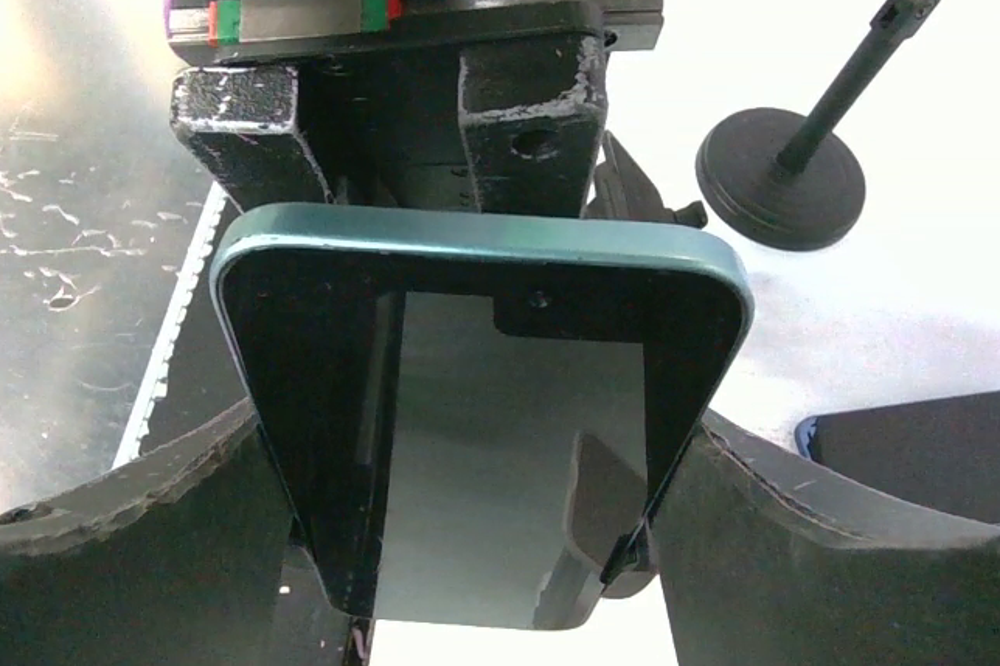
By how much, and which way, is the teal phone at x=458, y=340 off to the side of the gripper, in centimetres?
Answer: Left: 0.1 cm
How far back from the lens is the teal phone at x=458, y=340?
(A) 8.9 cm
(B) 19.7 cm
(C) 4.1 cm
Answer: (A)
